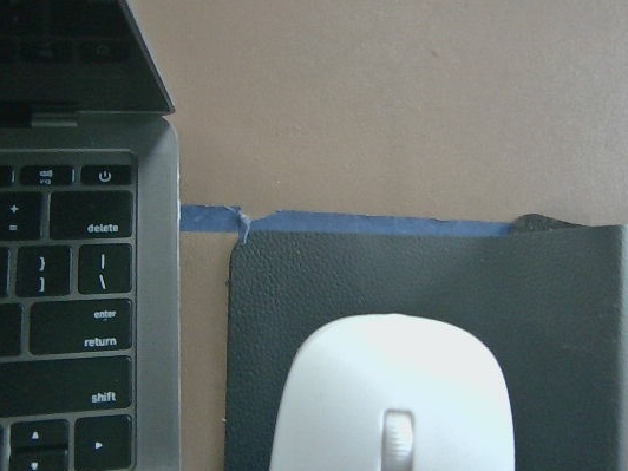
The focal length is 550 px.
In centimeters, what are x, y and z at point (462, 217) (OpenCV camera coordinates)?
(5.9, -0.7, 21.6)

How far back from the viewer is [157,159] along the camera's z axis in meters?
0.198

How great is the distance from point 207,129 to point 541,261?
136 millimetres

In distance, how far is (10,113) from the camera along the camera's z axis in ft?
0.632

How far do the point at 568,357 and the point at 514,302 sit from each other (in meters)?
0.027

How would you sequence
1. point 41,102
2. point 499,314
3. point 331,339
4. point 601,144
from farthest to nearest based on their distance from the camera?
1. point 601,144
2. point 499,314
3. point 41,102
4. point 331,339

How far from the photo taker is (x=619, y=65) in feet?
0.783

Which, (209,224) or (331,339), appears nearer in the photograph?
(331,339)

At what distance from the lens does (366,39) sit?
0.737ft

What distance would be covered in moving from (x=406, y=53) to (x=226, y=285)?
11.9cm

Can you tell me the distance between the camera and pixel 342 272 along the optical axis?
0.205 meters

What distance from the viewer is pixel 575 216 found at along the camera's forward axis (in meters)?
0.223

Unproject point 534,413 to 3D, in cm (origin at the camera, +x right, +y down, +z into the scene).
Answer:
(8.0, 6.4, 19.4)

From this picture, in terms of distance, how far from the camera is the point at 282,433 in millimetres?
132

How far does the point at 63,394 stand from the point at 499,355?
15.2 centimetres

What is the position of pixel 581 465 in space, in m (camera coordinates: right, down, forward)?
(0.093, 0.080, 0.186)

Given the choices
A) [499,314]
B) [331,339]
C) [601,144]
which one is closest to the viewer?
[331,339]

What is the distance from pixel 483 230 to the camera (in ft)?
0.710

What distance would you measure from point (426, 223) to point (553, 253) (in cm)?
4.8

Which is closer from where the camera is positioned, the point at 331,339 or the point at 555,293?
the point at 331,339

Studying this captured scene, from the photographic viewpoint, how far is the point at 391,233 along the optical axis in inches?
8.33

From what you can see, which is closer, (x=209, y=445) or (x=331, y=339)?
(x=331, y=339)

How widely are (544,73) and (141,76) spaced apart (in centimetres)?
16.7
